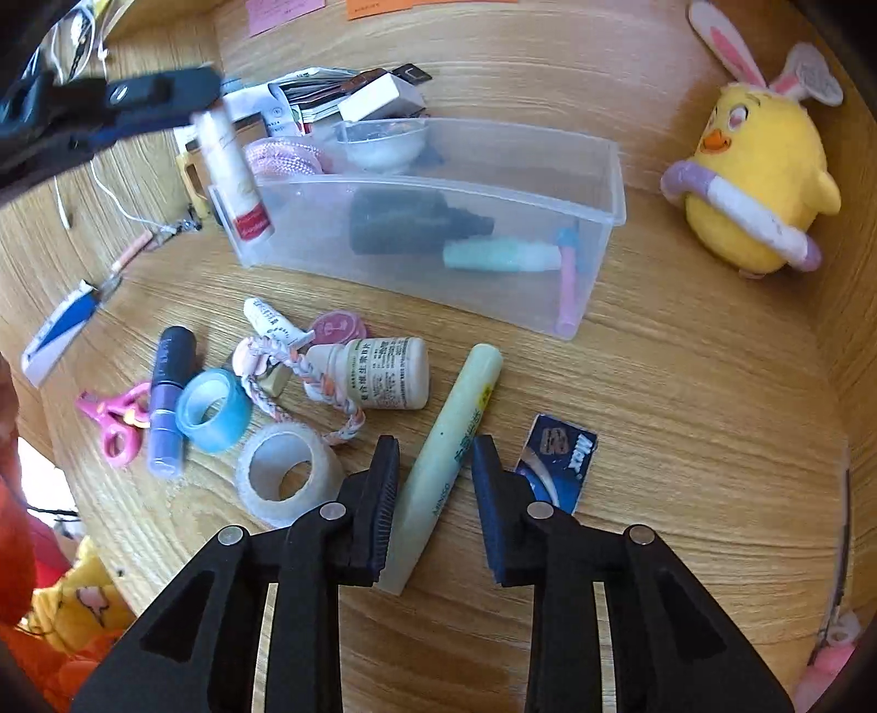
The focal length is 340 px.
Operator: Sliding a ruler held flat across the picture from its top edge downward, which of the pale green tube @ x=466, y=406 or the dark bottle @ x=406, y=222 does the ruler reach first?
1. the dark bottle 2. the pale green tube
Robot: 1
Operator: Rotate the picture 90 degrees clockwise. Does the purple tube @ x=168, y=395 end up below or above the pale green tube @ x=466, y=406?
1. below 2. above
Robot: 2
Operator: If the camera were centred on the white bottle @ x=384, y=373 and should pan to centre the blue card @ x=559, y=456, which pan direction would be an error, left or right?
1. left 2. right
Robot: 1
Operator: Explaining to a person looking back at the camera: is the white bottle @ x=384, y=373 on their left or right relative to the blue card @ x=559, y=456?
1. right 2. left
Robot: 1
